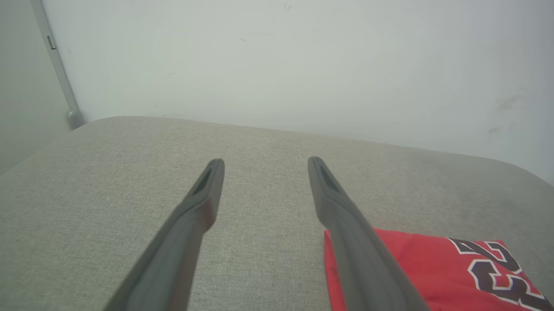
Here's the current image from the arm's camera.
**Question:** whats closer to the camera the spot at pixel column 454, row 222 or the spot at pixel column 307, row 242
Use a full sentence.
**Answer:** In the comparison between the spot at pixel column 454, row 222 and the spot at pixel column 307, row 242, the closer to the camera is the spot at pixel column 307, row 242.

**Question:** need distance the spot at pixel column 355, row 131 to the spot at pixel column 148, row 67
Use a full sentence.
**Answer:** The Euclidean distance from the spot at pixel column 355, row 131 to the spot at pixel column 148, row 67 measures 0.678 metres.

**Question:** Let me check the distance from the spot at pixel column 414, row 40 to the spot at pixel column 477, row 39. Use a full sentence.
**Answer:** The estimated distance from the spot at pixel column 477, row 39 to the spot at pixel column 414, row 40 is 0.176 metres.

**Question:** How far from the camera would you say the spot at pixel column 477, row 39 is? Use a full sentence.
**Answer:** The camera depth at the spot at pixel column 477, row 39 is 0.552 metres.

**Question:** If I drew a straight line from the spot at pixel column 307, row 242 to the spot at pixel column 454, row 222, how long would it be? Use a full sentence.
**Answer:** Measured in 3D, the distance from the spot at pixel column 307, row 242 to the spot at pixel column 454, row 222 is 0.226 metres.

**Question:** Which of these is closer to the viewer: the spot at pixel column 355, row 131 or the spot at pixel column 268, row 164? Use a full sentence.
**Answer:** The spot at pixel column 355, row 131 and the spot at pixel column 268, row 164 differ in depth, and the closer of them is the spot at pixel column 268, row 164.

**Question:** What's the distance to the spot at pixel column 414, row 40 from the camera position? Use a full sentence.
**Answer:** In camera coordinates, the spot at pixel column 414, row 40 has a depth of 0.562 metres.

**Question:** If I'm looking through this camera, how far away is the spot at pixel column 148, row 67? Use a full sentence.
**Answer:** Relative to the camera, the spot at pixel column 148, row 67 sits at a depth of 0.631 metres.

